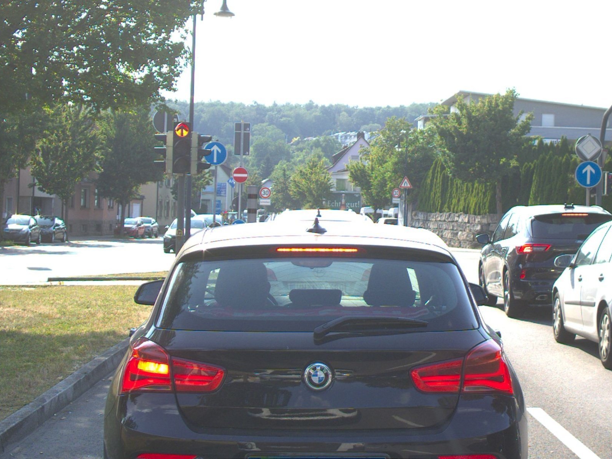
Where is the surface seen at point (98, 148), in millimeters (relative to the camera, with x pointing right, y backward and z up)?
(-12185, -77148, 4708)

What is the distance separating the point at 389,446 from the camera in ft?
15.7

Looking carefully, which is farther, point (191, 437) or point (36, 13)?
point (36, 13)

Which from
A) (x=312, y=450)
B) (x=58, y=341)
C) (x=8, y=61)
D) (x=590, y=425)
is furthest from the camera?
(x=8, y=61)

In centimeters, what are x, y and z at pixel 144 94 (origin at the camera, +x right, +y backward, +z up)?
(-209, -1694, 174)

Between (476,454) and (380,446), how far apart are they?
1.19ft

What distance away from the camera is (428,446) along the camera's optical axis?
4.84m

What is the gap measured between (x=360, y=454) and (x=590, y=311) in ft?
30.7

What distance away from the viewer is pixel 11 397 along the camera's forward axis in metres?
9.53

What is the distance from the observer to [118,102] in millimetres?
17320

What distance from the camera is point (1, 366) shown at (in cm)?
1156

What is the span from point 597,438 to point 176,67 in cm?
971

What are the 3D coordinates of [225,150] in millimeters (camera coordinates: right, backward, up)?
(-2016, -32882, 1977)

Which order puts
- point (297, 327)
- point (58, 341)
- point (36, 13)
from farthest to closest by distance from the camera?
point (36, 13) > point (58, 341) > point (297, 327)

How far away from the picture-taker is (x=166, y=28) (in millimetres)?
18360

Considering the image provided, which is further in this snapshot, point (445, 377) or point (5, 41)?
point (5, 41)

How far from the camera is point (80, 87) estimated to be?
16.7 metres

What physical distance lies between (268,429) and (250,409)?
106 millimetres

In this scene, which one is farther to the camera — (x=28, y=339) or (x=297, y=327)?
(x=28, y=339)

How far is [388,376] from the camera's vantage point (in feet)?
16.0

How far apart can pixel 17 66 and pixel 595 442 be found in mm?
12337

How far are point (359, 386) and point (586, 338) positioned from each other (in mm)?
10486

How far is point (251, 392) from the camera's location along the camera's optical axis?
4.87 meters
